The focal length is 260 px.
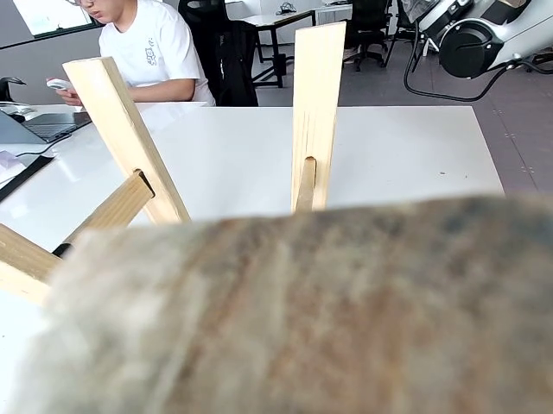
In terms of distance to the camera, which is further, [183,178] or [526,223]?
[183,178]

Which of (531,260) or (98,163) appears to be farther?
(98,163)

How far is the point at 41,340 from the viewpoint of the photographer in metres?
0.039

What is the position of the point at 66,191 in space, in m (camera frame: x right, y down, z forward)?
(-0.445, -0.069, 0.534)

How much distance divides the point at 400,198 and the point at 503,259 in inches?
14.64

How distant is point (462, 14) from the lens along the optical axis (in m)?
0.315

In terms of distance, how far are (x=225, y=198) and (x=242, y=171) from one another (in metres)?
0.090

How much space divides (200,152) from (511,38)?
55.3 centimetres

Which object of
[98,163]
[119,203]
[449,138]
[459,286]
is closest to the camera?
[459,286]

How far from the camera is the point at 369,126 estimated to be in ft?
1.921

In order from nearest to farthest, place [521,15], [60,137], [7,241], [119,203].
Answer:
[7,241] → [119,203] → [521,15] → [60,137]

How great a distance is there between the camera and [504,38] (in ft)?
1.013

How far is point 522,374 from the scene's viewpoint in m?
0.031

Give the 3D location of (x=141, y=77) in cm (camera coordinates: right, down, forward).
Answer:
(-63.4, -64.8, 115.2)

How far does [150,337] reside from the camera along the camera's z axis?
0.037m

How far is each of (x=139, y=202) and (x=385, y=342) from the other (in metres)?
0.180

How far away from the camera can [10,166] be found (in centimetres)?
61.9

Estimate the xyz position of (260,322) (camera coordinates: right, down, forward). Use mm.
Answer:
(-4, 14, 38)

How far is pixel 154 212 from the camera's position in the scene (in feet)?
0.617

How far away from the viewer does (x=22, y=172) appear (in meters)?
0.622

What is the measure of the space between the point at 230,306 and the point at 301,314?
1.1 centimetres

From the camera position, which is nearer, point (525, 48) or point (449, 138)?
point (525, 48)

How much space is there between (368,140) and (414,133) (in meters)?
0.092
